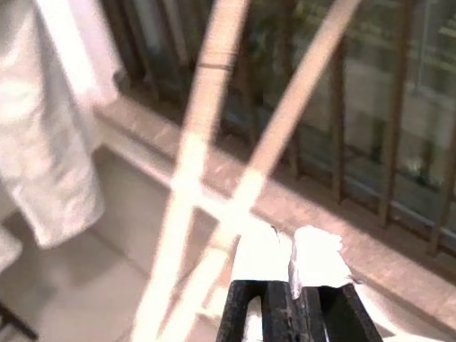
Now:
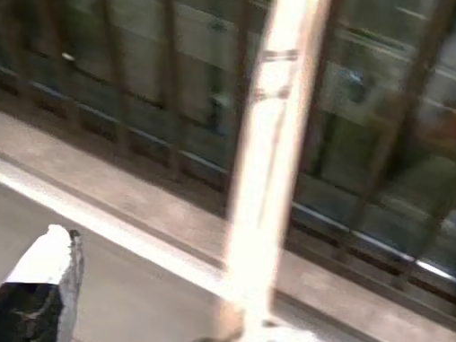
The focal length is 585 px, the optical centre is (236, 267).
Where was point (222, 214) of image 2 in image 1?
[375, 234]
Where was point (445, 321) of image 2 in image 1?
out of view
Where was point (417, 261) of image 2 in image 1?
out of view
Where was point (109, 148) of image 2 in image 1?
[279, 169]
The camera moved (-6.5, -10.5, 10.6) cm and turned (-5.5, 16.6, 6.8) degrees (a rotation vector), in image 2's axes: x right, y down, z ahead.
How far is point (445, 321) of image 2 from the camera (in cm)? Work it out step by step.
In image 1: out of view, so can't triangulate
Depth by eye ≈ 114.3 cm
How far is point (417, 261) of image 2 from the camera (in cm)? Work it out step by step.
In image 1: out of view, so can't triangulate
Depth by eye ≈ 111.9 cm
